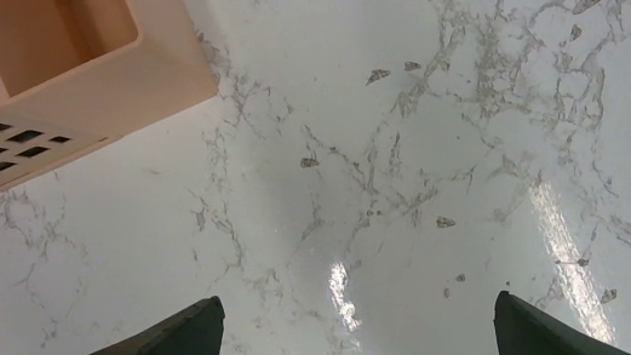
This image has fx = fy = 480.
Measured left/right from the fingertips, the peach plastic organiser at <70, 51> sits 15.4 cm left.
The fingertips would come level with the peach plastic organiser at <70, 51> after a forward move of 16.0 cm.
